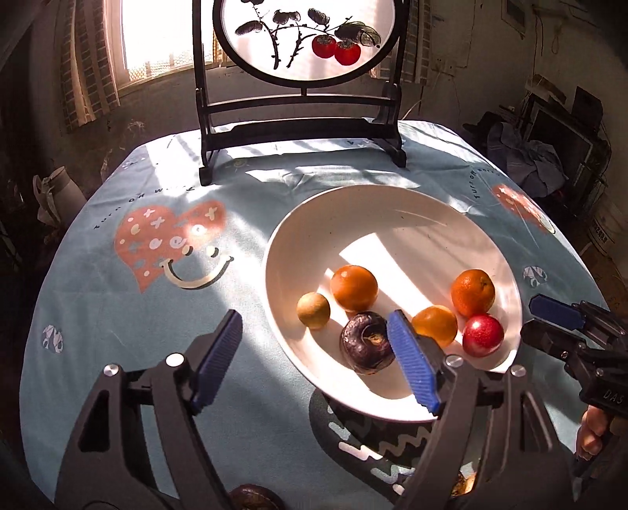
further back: point (459, 160) or the small green-brown fruit ... point (459, 160)
proximity winner the mandarin at (472, 292) vs point (420, 108) ... the mandarin at (472, 292)
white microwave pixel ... white microwave not visible
larger camera distance point (437, 98) or point (210, 277) ... point (437, 98)
point (480, 280)-to-point (384, 148) depth gap ... 26.9cm
further back: point (221, 282) or the red fruit at (482, 335) ... point (221, 282)
